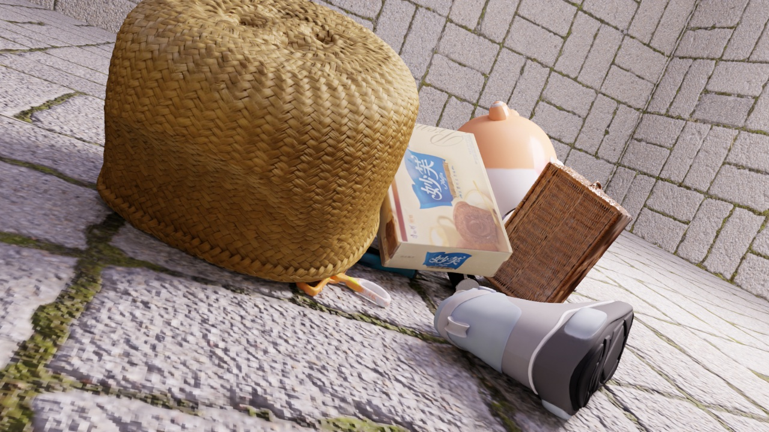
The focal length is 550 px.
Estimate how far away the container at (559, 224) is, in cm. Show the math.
Edges: (598, 181), (514, 297)
Actual span across the line of sight ~ 19.9 cm
Apparent span = sqrt((598 - 514)**2 + (297 - 181)**2) = 143 px
Distance = focal length * actual span / apparent span = 550 * 19.9 / 143 = 76.5 cm
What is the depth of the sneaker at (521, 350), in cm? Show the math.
Edges: (461, 283), (605, 383)
Actual span across the line of sight ~ 18.1 cm
Apparent span = sqrt((605 - 461)**2 + (383 - 283)**2) = 175 px
Distance = focal length * actual span / apparent span = 550 * 18.1 / 175 = 56.9 cm
